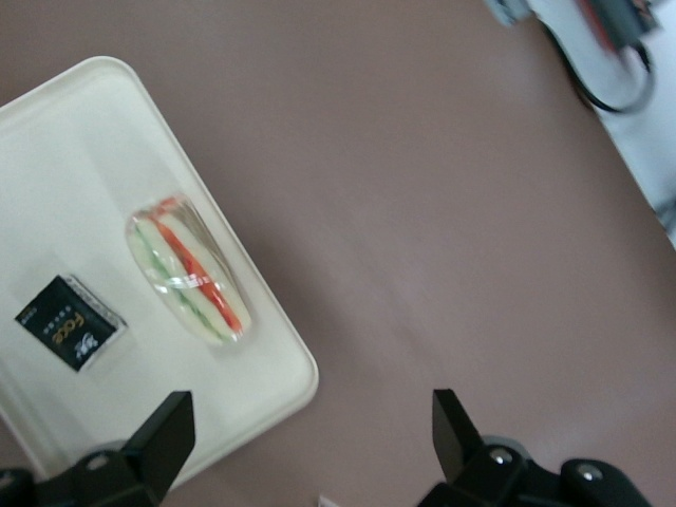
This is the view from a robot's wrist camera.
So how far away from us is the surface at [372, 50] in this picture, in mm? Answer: 405 mm
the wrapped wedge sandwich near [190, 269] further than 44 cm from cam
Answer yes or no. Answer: No
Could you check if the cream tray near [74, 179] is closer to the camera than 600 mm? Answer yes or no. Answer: Yes
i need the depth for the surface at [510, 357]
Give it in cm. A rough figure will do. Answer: 42 cm
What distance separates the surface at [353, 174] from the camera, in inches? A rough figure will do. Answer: 16 in
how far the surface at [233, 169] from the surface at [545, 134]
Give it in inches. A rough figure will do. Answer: 13 in
